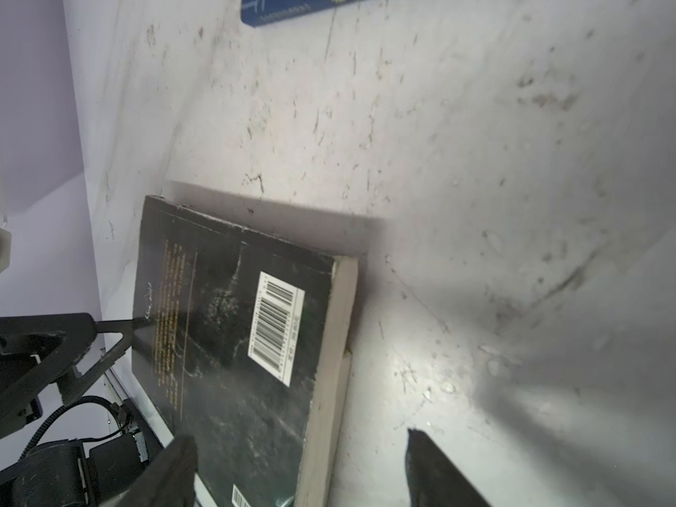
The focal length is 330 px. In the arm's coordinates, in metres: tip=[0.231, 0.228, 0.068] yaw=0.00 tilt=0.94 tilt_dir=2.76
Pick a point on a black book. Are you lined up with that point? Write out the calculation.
Black book: pixel (241, 363)
Going straight down, the gripper lands at: (397, 388)
Gap right in the picture: about -0.066 m
Gap up in the picture: about -0.005 m (measured in the arm's xy plane; from this camera angle, the point appears above the landing spot)
Picture right, in the arm's axes = (cos(yaw), sin(yaw)) = (cos(0.00), sin(0.00)) = (1.000, 0.000)
Picture up, in the arm's axes = (-sin(yaw), cos(yaw)) = (0.000, 1.000)
Move = gap right * picture right + gap up * picture up = -0.066 * (1.000, 0.000) + (-0.005) * (0.000, 1.000) = (-0.066, -0.005) m
Goal = tip + move = (0.231, 0.228) + (-0.066, -0.005) = (0.165, 0.223) m
Distance to move = sqrt((-0.066)^2 + (-0.005)^2) = 0.066 m
Lined up (within 0.02 m)? 0.066 >= 0.02, so no
